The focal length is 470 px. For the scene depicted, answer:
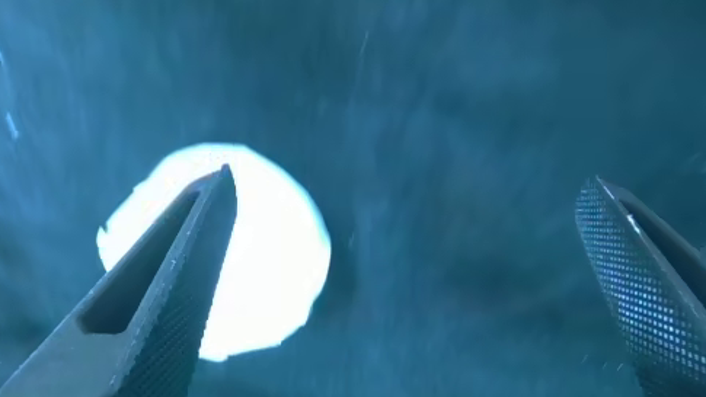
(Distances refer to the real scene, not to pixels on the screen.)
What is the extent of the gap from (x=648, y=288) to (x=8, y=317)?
363 millimetres

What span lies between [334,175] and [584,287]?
0.136m

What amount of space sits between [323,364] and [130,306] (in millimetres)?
210

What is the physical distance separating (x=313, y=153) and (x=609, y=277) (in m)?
0.145

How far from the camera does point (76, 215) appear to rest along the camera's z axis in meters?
0.267

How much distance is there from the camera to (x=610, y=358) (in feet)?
0.797

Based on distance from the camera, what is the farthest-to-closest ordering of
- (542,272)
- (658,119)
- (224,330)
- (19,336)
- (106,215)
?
(19,336) > (224,330) > (106,215) > (542,272) > (658,119)

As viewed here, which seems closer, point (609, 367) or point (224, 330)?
point (609, 367)

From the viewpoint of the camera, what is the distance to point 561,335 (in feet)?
0.797

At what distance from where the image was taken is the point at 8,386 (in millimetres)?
71

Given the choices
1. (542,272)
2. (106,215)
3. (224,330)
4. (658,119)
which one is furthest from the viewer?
(224,330)

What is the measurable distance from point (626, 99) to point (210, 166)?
0.628 feet

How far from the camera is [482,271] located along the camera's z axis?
0.773 feet

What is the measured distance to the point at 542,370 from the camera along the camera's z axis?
10.01 inches

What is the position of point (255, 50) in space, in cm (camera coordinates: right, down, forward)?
(-4.3, -6.5, 21.1)

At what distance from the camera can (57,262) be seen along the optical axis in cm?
28.5

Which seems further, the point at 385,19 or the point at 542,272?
the point at 542,272

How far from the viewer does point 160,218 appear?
10.5 cm

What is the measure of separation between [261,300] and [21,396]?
202 millimetres

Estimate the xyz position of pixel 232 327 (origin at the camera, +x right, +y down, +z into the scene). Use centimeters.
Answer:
(-7.2, 7.7, 28.2)

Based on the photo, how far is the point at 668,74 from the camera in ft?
0.601

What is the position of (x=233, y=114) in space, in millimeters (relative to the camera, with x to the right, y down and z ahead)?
(-56, -39, 225)

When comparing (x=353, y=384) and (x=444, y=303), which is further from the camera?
(x=353, y=384)
